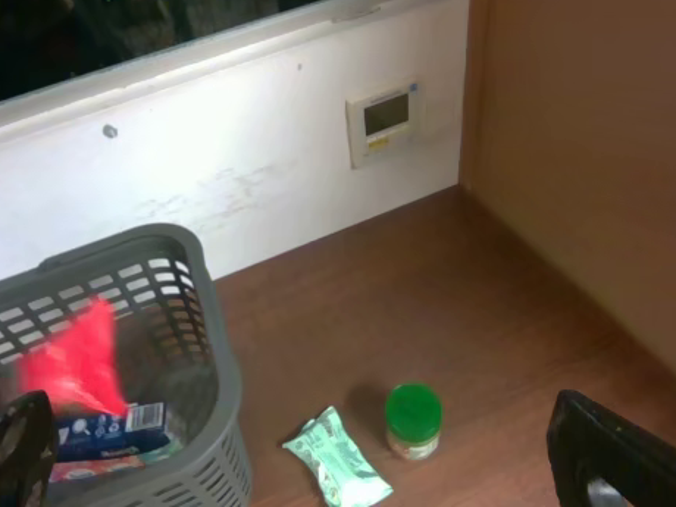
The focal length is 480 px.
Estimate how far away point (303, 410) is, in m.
0.663
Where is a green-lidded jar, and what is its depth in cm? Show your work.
Location: (413, 406)
Edges: (413, 384), (413, 459)
Apparent span = 459 − 384 = 75 px
Actual span ≈ 9.2 cm
Distance = focal length × actual span / apparent span = 480 × 9.2 / 75 = 58.9 cm
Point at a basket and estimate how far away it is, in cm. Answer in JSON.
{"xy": [138, 269], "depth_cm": 59.2}
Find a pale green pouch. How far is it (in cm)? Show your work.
Location: (315, 450)
Edges: (318, 481), (359, 450)
Apparent span = √((359 − 318)² + (481 − 450)²) = 51 px
Actual span ≈ 6.6 cm
Distance = focal length × actual span / apparent span = 480 × 6.6 / 51 = 62.1 cm
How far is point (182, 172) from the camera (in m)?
0.709
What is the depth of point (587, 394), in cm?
62.3
